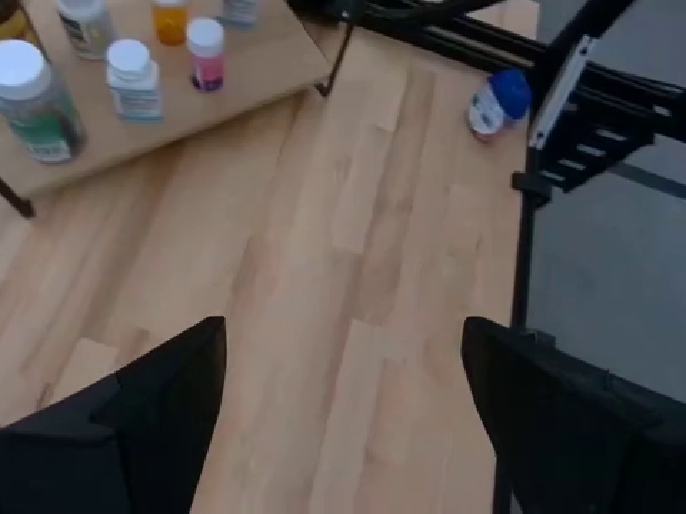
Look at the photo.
Ignore everything else; how wide is the white-capped bottle located at x=132, y=73 (cm)? Answer in a sentence. Answer: The true width of the white-capped bottle located at x=132, y=73 is 4.9 centimetres.
how long is the thing, the white-capped bottle located at x=132, y=73
Give it in cm. Answer in a sentence. Answer: The longest side of the white-capped bottle located at x=132, y=73 is approximately 8.7 centimetres.
Hey, which is nearer the camera, the white-capped bottle located at x=132, y=73 or the white cap located at x=15, y=69? Answer in a sentence. Answer: Of the two, the white-capped bottle located at x=132, y=73 and the white cap located at x=15, y=69, the one nearest the camera is the white cap.
